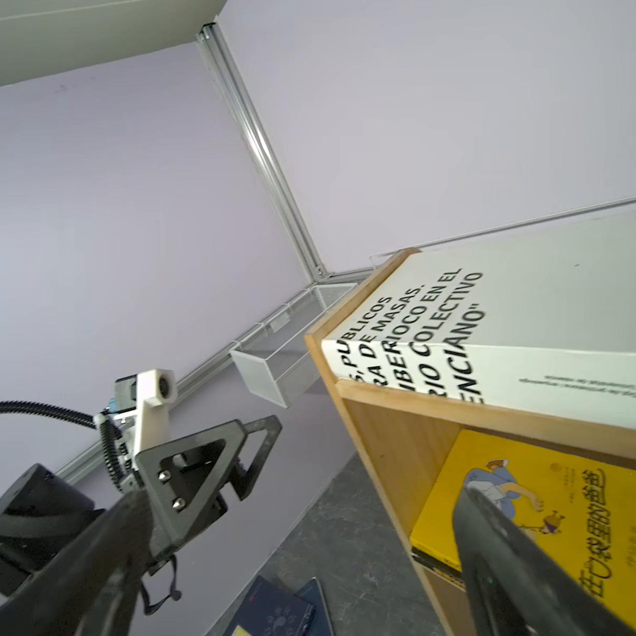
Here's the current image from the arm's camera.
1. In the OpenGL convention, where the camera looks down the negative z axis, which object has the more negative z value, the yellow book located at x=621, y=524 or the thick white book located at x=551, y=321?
the yellow book
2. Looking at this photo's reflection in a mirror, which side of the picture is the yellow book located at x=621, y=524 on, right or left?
left
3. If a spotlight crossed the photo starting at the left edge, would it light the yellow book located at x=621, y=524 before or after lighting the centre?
after
